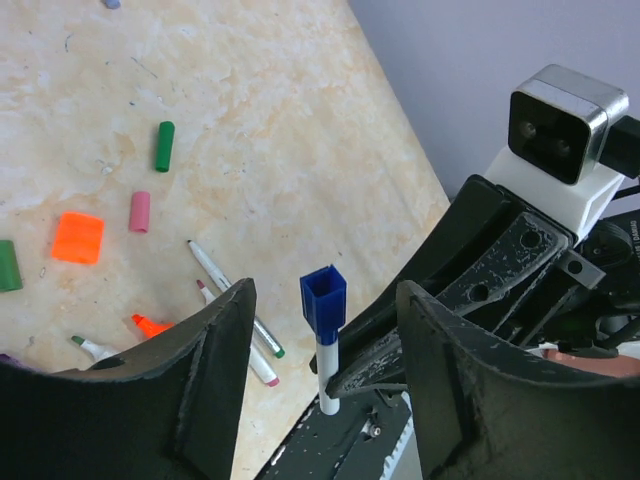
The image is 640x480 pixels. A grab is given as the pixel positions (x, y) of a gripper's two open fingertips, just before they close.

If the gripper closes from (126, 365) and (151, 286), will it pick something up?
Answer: Yes

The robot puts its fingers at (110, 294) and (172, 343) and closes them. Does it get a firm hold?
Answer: Yes

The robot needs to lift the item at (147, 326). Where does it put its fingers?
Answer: [[126, 343], [150, 306]]

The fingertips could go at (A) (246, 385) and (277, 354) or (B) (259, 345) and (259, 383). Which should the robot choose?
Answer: A

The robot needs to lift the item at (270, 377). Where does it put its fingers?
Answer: [[249, 383], [275, 358]]

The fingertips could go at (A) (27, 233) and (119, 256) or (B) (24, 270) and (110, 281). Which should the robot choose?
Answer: A

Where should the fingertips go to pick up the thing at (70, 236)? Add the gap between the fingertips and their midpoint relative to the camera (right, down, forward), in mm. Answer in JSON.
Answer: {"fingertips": [[35, 230], [116, 246]], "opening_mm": 49, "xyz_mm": [-168, -1, 264]}

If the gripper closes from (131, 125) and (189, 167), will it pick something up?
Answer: Yes

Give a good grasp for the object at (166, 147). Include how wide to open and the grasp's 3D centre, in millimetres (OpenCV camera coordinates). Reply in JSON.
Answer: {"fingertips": [[141, 142], [180, 155]], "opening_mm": 32, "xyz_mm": [-135, -75, 320]}

